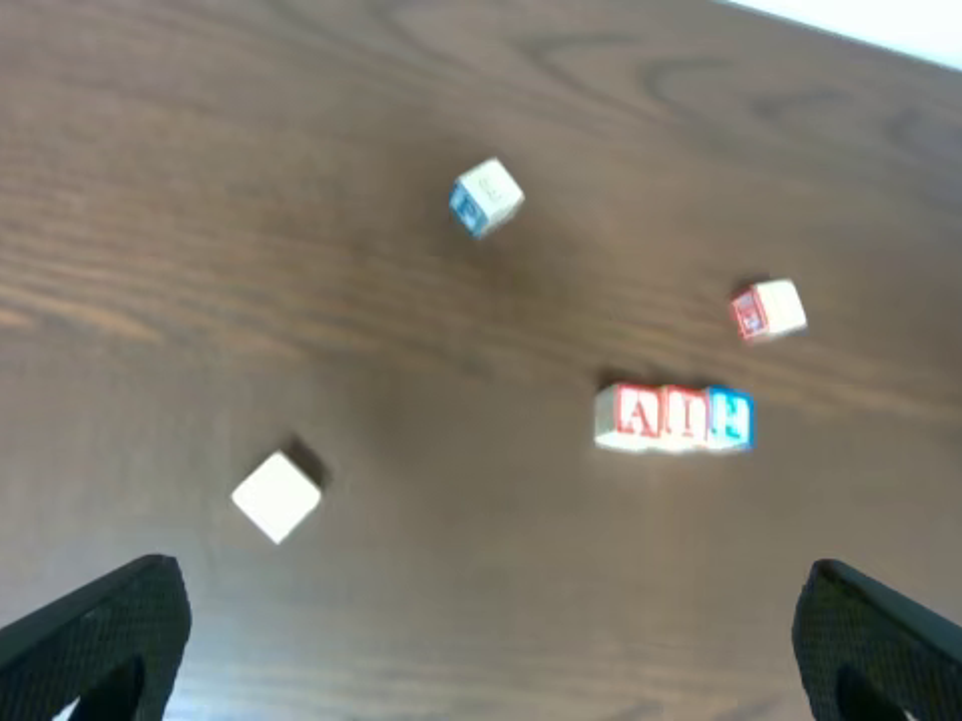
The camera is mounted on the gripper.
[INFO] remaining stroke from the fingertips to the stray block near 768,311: 0.33 m
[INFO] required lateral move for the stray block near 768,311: Right
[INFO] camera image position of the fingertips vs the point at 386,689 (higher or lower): Higher
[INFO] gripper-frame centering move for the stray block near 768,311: 0.18 m right; 0.09 m down
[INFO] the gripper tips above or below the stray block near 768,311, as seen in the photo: Below
